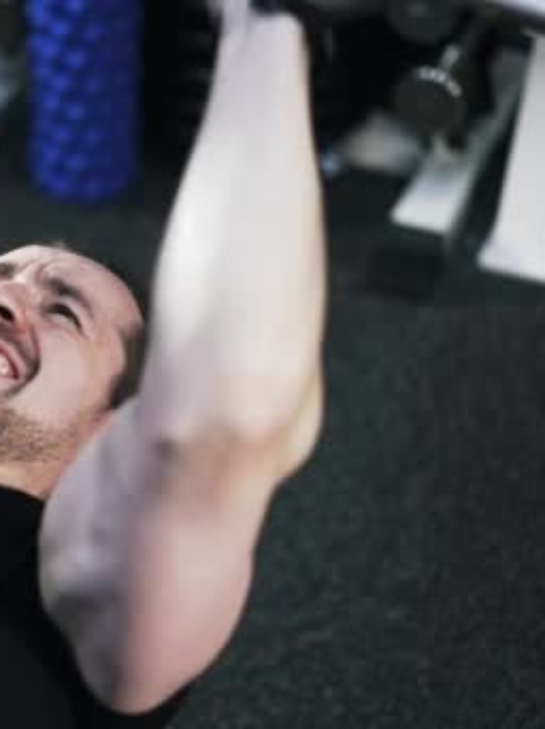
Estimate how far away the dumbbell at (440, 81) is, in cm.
239.6
